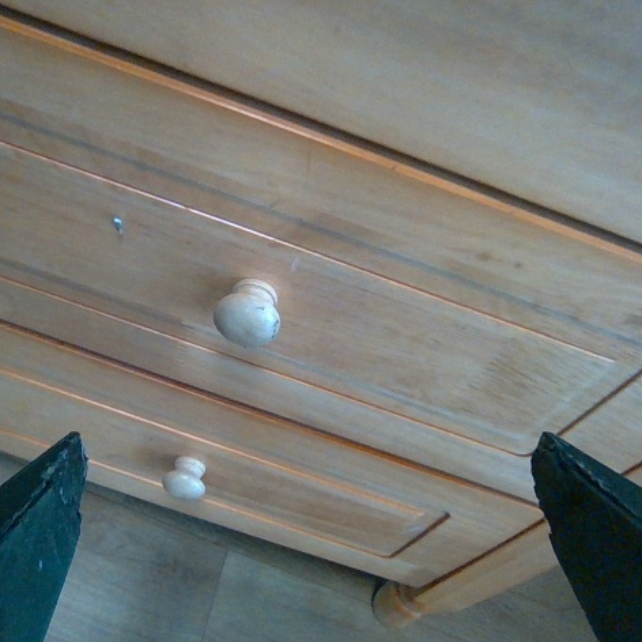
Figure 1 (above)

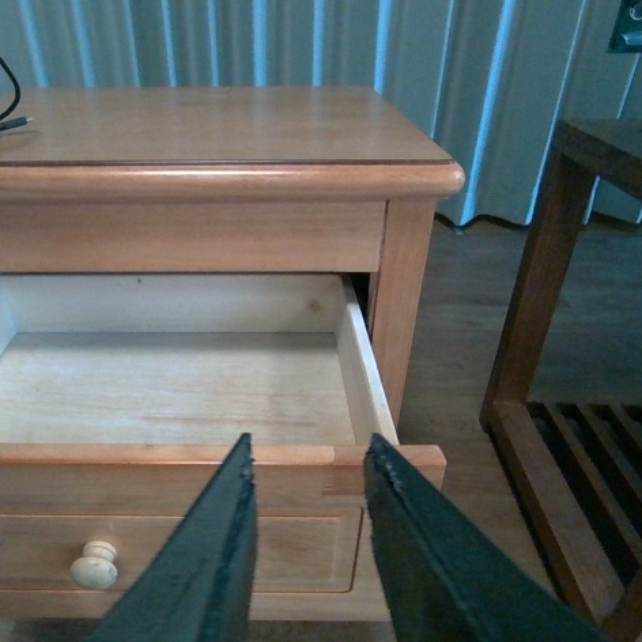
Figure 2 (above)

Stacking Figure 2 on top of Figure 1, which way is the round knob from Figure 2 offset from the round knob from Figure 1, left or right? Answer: left
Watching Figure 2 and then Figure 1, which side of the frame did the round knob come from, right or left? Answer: left
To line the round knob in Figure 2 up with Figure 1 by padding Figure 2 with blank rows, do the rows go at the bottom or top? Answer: bottom
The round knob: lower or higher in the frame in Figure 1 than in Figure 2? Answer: higher
